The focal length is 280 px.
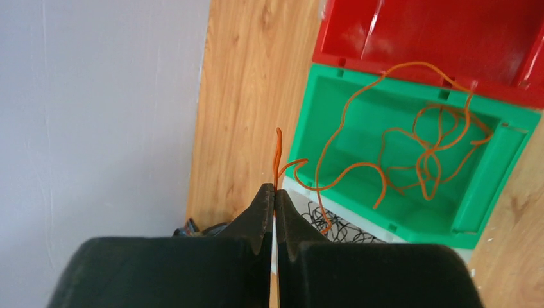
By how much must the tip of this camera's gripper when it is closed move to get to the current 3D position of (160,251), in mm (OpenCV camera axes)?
(-13, -7, -116)

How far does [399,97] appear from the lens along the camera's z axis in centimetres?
29.0

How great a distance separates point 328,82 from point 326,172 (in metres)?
0.098

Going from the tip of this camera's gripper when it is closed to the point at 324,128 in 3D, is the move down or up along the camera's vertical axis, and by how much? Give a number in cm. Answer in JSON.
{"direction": "up", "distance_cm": 5.0}

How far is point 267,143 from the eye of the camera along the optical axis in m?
0.430

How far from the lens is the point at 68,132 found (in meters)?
0.408

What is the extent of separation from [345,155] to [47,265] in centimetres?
50.5

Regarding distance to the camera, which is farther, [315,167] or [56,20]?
[56,20]

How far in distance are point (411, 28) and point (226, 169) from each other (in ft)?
1.168

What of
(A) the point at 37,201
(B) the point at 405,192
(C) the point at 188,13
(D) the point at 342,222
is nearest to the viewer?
(B) the point at 405,192

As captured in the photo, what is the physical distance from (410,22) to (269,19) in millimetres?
204

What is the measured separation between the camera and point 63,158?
414mm

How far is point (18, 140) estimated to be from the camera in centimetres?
37.0

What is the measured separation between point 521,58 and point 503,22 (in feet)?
0.116

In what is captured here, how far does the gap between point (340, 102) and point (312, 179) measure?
96 mm

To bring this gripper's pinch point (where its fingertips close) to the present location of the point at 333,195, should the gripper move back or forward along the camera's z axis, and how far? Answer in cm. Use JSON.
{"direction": "forward", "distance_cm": 11.7}

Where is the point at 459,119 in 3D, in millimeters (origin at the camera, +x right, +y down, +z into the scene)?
(169, -35, 253)

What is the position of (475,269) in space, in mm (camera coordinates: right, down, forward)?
(189, 107, 261)

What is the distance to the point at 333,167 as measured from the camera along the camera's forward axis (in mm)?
338

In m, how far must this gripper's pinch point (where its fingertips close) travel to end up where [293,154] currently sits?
0.148

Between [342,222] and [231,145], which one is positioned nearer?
[342,222]

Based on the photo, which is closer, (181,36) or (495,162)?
(495,162)

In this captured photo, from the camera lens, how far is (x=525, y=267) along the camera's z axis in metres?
0.237

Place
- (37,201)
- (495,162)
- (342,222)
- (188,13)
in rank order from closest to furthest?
1. (495,162)
2. (342,222)
3. (37,201)
4. (188,13)

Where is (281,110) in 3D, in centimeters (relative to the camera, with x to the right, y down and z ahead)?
(0.7, -6.8, 40.4)

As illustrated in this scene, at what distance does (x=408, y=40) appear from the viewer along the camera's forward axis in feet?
0.920

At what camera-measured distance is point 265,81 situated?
1.378 feet
